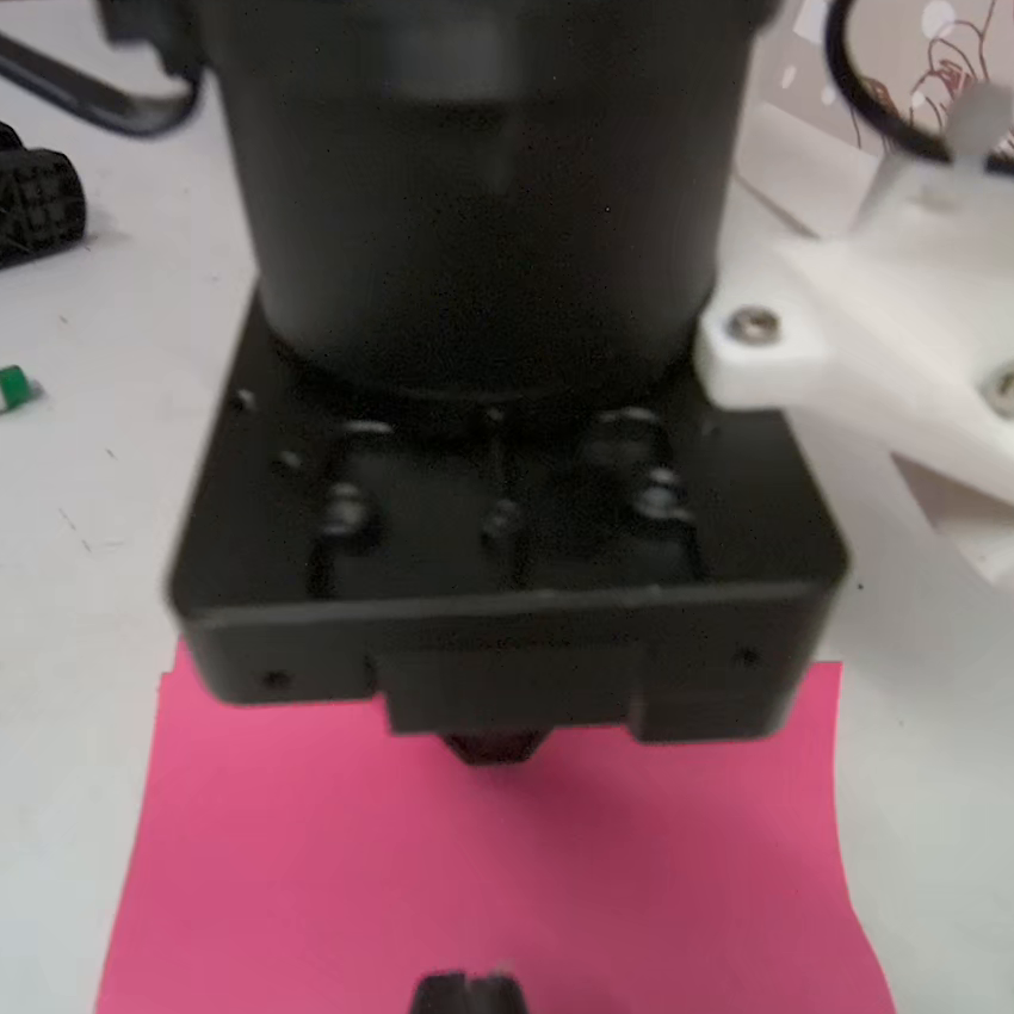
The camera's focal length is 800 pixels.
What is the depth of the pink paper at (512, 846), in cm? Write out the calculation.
Physical size ≈ 14.8 cm
Edges: (134, 855), (837, 839)
Size in the image = √((837 − 134)² + (855 − 839)²) = 703 px
Depth = focal length × physical size / size in the image = 800 × 14.8 / 703 = 16.8 cm
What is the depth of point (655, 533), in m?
0.079
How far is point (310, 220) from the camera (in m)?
0.078
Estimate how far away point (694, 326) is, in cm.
9.0
